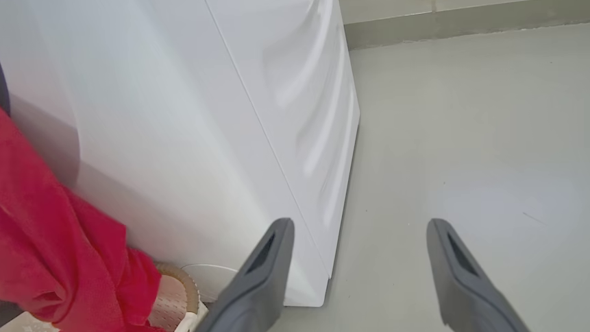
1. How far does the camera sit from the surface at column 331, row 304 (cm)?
That's 46.7 centimeters.
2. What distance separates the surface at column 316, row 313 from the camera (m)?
I'd estimate 0.464 meters.
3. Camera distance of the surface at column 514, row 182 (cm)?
The camera is 52.3 centimeters from the surface at column 514, row 182.
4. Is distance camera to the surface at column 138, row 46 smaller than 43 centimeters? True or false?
true
